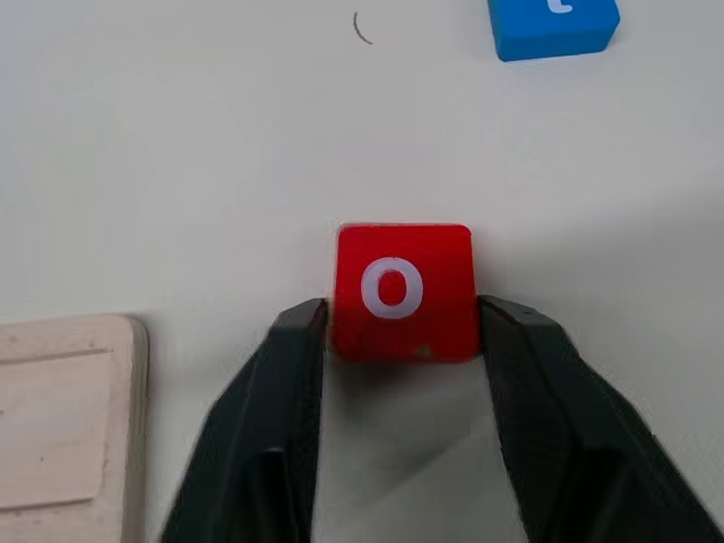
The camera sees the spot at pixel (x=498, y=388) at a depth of 8.8 cm.
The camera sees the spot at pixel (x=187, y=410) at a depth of 10.8 cm.
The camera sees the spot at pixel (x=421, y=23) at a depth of 14.1 cm.
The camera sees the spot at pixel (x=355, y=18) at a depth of 14.4 cm.
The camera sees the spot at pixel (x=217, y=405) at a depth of 6.9 cm.
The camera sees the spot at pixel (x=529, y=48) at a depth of 12.9 cm.
